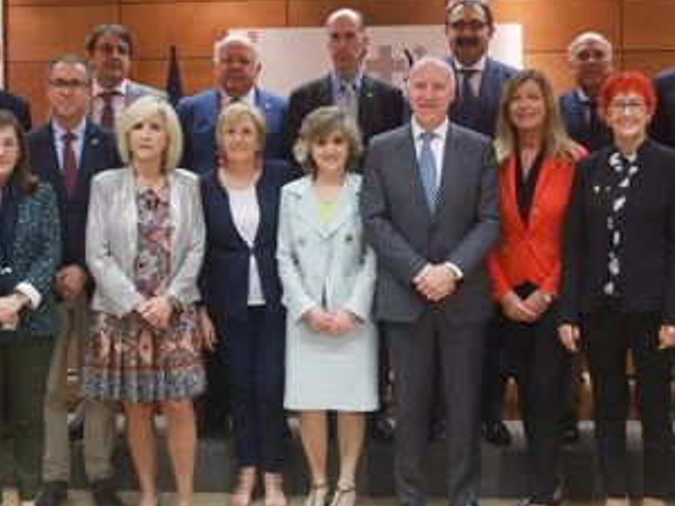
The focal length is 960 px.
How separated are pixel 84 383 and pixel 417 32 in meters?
4.53

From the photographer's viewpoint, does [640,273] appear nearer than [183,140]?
Yes

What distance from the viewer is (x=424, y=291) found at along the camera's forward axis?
3.65 meters

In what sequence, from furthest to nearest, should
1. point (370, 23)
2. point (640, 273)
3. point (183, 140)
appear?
point (370, 23)
point (183, 140)
point (640, 273)

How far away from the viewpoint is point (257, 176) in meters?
3.96

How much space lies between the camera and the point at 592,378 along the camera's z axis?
375 centimetres

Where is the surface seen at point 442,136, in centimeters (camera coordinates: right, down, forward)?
(41, -46, 376)

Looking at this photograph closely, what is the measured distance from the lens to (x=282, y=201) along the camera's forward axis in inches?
153

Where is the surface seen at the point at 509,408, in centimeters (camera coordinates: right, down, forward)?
(99, 88, 556)

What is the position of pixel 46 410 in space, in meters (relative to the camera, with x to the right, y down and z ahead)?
(-1.23, 0.66, 4.16)

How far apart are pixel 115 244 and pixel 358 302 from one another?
3.19 ft

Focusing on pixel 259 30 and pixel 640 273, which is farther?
pixel 259 30

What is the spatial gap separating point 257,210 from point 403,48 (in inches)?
155

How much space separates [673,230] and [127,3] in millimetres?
5478

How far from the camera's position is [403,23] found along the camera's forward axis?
7.50 metres

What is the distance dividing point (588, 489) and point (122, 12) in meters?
5.38

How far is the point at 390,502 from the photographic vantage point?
13.9ft

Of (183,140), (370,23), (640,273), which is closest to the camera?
(640,273)

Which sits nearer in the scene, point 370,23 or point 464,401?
point 464,401

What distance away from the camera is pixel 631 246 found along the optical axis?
138 inches

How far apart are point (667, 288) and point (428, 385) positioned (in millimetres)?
990

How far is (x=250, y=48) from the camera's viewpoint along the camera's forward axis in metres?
4.39

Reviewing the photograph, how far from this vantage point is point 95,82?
15.7 ft
